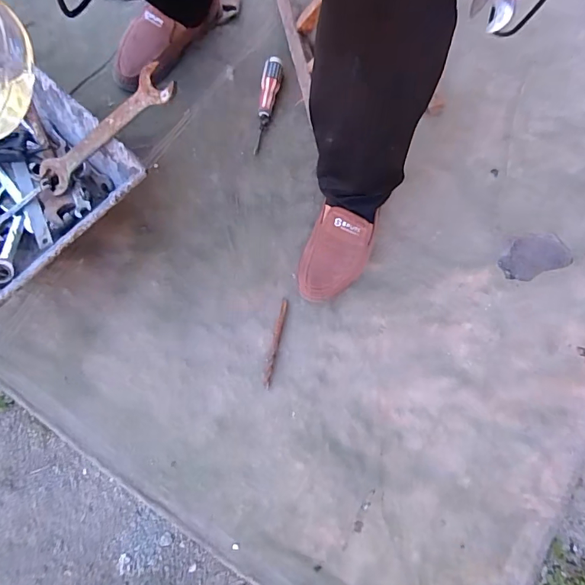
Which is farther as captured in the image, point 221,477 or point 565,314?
point 565,314

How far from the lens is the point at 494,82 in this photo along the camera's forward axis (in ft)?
2.56

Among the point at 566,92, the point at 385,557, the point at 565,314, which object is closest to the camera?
the point at 385,557

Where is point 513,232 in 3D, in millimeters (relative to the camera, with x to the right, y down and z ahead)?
(381, -104, 701)

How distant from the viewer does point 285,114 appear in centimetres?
74.0

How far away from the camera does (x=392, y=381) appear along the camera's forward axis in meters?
0.63

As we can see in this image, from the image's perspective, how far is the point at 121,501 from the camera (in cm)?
57.6

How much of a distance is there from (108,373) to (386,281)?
1.505 ft

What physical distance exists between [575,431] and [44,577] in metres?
0.78

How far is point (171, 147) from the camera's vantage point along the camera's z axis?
0.70 metres

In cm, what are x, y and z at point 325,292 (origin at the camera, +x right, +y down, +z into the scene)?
(5.2, 0.0, 63.8)

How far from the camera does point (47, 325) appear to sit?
61.0 centimetres

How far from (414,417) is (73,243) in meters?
0.60

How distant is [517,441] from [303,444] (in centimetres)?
31.8

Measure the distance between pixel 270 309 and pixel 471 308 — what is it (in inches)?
12.86

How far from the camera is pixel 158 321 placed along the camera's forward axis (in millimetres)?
635

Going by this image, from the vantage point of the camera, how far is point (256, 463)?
1.921 ft

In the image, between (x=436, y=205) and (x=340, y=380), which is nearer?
(x=340, y=380)

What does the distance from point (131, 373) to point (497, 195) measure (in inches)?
26.91

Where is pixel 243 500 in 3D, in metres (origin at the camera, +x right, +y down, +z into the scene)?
(-0.069, 0.293, 0.573)

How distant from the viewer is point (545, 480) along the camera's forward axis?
59.2 cm

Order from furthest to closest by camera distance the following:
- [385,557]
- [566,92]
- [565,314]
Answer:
[566,92] → [565,314] → [385,557]
